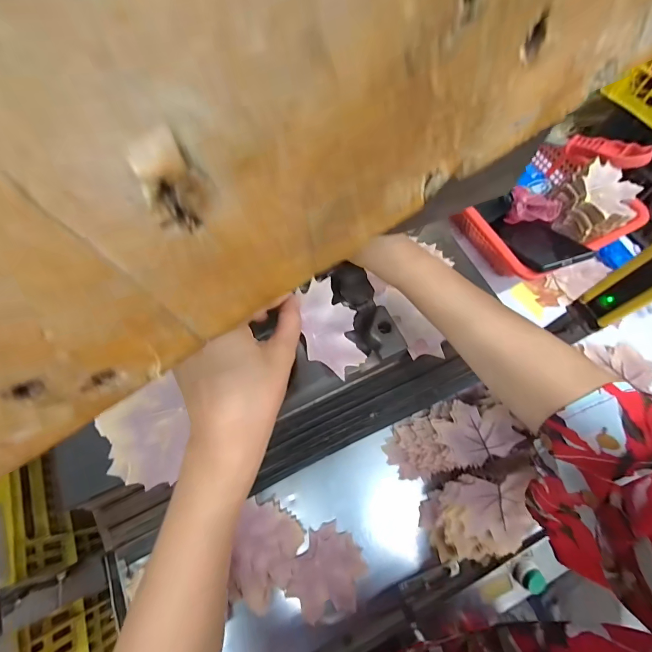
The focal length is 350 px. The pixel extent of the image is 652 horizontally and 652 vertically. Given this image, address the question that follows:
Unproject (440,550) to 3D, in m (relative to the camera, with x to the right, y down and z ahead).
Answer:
(0.128, 0.250, 0.395)

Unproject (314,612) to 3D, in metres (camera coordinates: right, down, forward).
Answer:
(-0.013, 0.304, 0.376)

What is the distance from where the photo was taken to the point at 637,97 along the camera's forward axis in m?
0.546

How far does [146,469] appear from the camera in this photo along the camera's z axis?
0.320 m

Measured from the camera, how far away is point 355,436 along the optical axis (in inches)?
16.13

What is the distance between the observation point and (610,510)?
8.80 inches

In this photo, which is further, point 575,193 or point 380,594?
point 575,193

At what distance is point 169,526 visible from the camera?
0.222 meters

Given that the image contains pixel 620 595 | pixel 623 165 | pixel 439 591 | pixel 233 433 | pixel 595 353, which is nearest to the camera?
pixel 233 433

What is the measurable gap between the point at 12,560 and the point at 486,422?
50.9 centimetres

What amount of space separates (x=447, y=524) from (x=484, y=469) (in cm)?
7.5

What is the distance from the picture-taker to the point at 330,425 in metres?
0.401

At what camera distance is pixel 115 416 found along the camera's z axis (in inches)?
13.20

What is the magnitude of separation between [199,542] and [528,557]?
1.281 feet

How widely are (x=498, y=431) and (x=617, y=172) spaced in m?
0.376

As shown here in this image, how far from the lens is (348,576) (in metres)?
0.385

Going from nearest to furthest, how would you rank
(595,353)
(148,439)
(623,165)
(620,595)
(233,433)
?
(233,433), (620,595), (148,439), (595,353), (623,165)

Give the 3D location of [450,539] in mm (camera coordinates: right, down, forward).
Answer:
(136, 233, 387)

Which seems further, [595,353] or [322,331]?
[595,353]

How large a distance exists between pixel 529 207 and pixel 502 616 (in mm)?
539

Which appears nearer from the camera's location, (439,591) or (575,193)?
(439,591)

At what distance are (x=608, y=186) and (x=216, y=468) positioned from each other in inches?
21.78

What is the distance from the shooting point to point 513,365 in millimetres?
264
